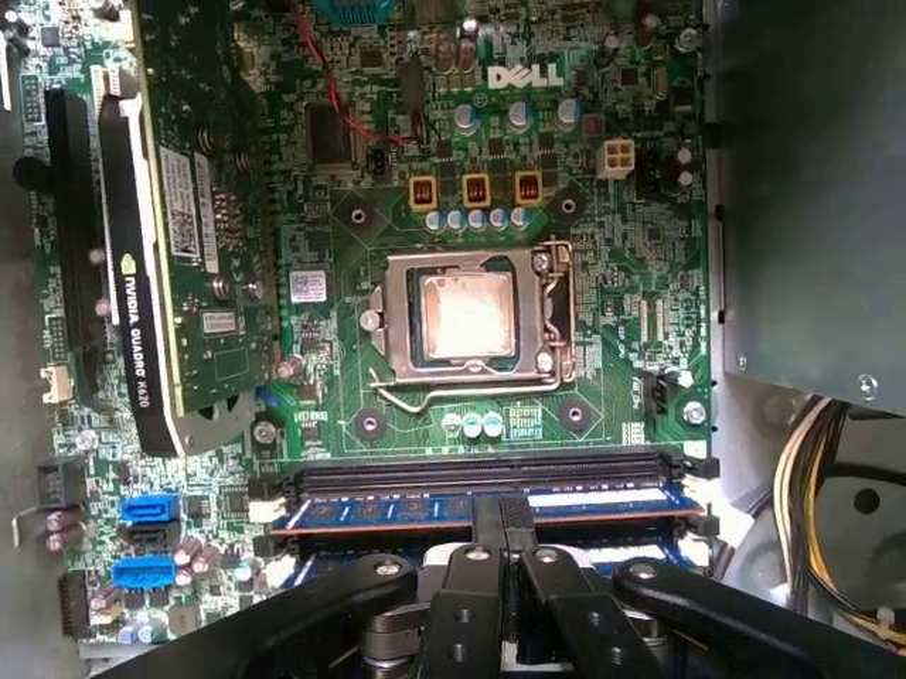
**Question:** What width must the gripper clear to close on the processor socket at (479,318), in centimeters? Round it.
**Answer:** Looks like 5 cm.

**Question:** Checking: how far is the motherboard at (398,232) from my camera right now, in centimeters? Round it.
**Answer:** Looks like 20 cm.

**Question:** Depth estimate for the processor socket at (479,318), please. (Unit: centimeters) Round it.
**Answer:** About 20 cm.

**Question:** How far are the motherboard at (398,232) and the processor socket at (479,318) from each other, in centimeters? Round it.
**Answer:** 4 cm

